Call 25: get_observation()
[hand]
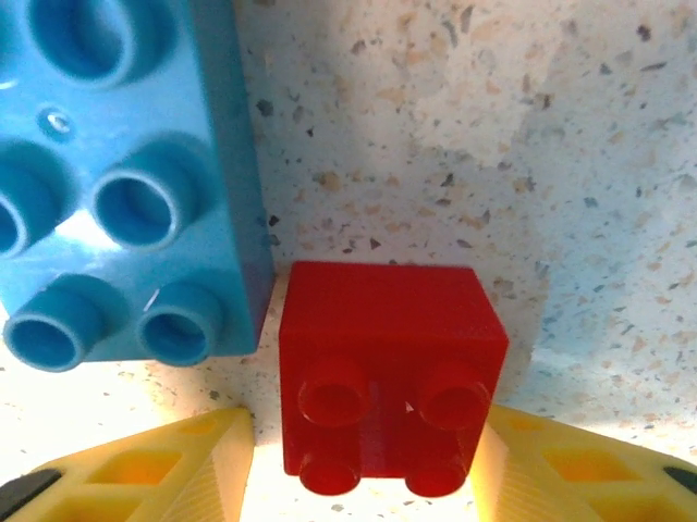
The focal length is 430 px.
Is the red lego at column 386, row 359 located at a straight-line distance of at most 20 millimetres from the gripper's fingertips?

nope

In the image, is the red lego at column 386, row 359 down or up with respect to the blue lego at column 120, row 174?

down

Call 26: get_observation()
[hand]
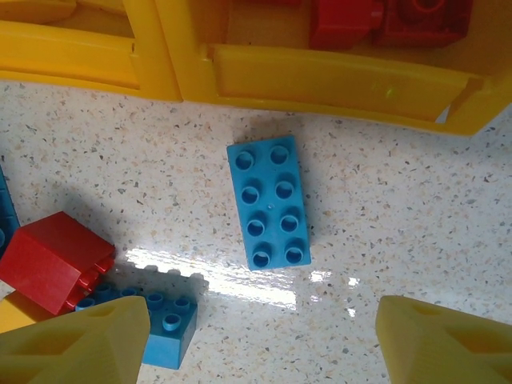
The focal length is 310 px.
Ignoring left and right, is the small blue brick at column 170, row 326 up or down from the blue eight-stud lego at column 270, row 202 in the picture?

down

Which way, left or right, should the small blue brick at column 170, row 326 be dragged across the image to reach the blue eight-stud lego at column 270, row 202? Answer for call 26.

right

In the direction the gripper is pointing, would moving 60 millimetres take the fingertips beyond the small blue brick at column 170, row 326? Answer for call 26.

yep

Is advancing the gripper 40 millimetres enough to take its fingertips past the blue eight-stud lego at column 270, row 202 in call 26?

nope

